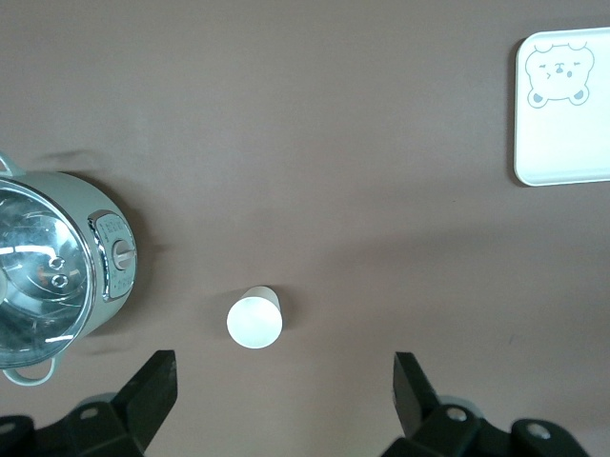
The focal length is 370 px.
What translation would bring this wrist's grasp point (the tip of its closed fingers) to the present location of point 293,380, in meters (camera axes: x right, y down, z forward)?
(-0.015, 0.186, 0.454)

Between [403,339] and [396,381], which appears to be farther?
[403,339]

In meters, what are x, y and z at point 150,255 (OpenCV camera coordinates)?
(-0.249, 0.036, 0.580)

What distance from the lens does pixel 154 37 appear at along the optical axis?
528mm

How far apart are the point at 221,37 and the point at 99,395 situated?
60.6cm

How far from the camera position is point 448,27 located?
53.4cm

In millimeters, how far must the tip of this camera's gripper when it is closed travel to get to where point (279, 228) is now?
420

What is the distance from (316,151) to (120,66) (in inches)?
12.27

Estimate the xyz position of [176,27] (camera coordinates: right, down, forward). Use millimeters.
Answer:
(-188, -296, 526)

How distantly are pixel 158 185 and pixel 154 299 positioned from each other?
0.183 m

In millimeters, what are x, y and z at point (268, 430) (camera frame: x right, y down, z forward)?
(-68, 342, 632)

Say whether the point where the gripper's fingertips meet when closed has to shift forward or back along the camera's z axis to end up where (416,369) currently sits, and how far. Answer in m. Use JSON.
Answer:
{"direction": "back", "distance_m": 0.032}

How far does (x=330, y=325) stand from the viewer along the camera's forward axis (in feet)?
1.981

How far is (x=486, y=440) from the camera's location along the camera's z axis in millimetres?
99

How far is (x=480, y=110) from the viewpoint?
55.4 centimetres

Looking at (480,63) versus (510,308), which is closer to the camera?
(480,63)

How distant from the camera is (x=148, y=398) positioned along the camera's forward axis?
0.125m

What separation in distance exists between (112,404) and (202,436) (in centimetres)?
60.8

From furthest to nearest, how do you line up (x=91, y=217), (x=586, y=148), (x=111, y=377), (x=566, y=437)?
(x=111, y=377), (x=586, y=148), (x=91, y=217), (x=566, y=437)

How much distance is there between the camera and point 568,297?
23.78 inches

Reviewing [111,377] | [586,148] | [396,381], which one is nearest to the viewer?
[396,381]

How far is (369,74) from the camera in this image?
0.542 metres

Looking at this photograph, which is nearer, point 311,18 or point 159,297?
point 311,18

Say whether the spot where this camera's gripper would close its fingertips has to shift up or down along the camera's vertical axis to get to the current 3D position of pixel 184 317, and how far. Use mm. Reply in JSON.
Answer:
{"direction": "down", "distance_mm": 76}

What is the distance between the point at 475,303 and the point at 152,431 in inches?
22.82

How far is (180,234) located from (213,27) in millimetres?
309

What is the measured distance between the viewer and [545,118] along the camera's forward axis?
0.556 meters
